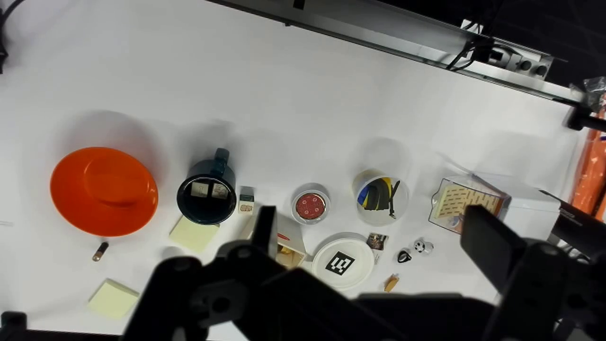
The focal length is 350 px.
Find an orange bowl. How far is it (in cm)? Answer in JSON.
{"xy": [103, 189], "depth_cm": 66.8}
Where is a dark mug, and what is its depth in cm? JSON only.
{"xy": [207, 209], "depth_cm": 66.4}
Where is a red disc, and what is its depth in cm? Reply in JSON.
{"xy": [310, 206], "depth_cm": 75.7}
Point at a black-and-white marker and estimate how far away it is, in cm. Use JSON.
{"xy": [341, 263], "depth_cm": 83.7}
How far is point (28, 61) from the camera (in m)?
0.586
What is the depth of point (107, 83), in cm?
61.7
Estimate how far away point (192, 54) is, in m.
0.619
